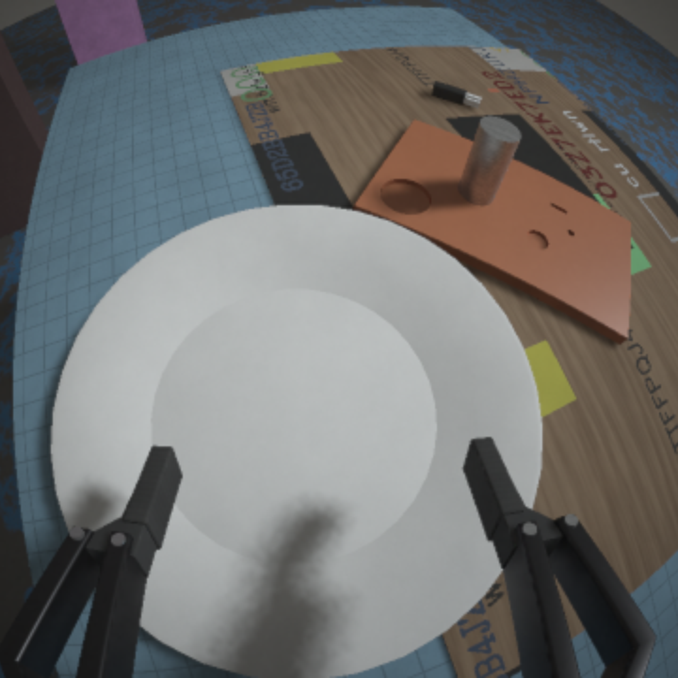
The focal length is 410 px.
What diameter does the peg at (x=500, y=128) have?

About 2.7 centimetres.

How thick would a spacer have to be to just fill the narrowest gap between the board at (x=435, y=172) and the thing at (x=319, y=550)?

About 1.2 centimetres.

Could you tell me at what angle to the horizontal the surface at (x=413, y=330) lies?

About 17 degrees.

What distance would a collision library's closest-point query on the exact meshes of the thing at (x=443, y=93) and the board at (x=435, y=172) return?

About 6.5 centimetres.

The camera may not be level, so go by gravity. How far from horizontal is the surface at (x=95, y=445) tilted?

About 13 degrees.

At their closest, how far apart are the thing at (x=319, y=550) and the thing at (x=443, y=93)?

About 19.8 centimetres.

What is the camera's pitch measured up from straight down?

About 26 degrees.

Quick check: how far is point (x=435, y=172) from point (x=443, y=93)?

About 12.8 centimetres.

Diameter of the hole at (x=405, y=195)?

About 3.5 centimetres.

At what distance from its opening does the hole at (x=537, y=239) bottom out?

About 0.3 centimetres.

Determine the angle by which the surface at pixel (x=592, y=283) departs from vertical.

About 90 degrees.

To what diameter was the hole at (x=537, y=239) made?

About 1.7 centimetres.

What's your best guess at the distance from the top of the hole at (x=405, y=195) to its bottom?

About 0.5 centimetres.

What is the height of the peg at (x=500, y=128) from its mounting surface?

About 5.7 centimetres.

